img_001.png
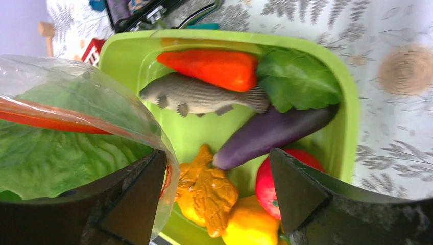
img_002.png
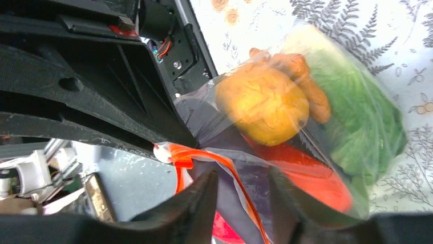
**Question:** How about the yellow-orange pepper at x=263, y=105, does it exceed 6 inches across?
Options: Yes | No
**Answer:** No

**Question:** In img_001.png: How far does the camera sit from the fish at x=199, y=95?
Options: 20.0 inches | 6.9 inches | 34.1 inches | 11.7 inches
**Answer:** 11.7 inches

